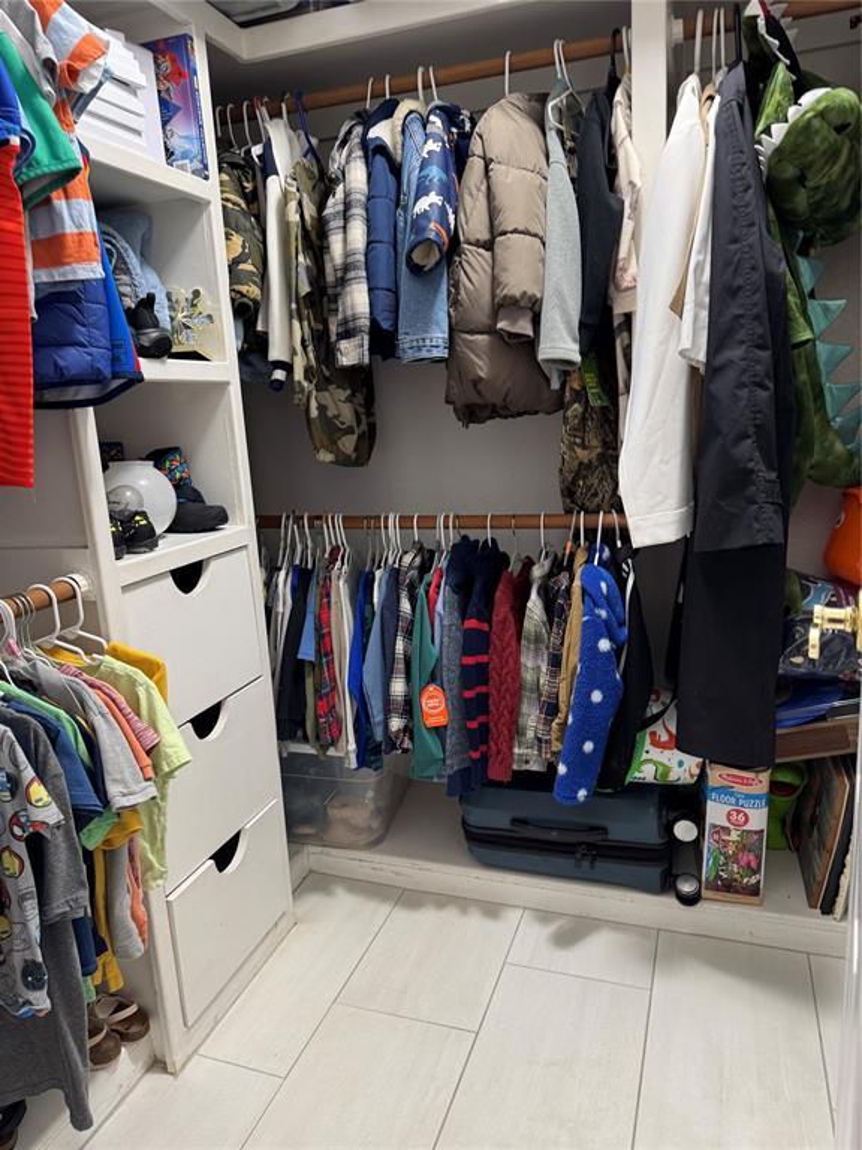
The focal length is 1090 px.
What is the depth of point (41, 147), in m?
1.786
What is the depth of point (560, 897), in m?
2.724
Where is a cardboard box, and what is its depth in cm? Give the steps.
Location: (735, 834)
Opposite edges: (734, 902), (737, 767)
Span in pixels = sqrt((737 - 734)**2 + (902 - 767)**2) = 135 px
Actual span ~ 31.6 cm
Distance = focal length * actual span / span in pixels = 1090 * 31.6 / 135 = 255.1 cm
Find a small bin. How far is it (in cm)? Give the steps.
Location: (338, 798)
Opposite edges: (283, 795), (400, 801)
Span in pixels = sqrt((400 - 283)**2 + (801 - 795)**2) = 117 px
Actual span ~ 31.7 cm
Distance = focal length * actual span / span in pixels = 1090 * 31.7 / 117 = 295.3 cm
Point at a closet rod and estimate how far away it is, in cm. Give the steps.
Location: (461, 520)
Opposite edges: (258, 520), (623, 520)
Span in pixels = 623 - 258 = 365 px
Actual span ~ 90.0 cm
Distance = focal length * actual span / span in pixels = 1090 * 90.0 / 365 = 268.8 cm
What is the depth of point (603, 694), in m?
2.475
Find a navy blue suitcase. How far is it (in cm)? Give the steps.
Location: (573, 834)
Opposite edges: (461, 822), (672, 846)
Span in pixels = sqrt((672 - 461)**2 + (846 - 822)**2) = 212 px
Actual span ~ 52.5 cm
Distance = focal length * actual span / span in pixels = 1090 * 52.5 / 212 = 269.9 cm
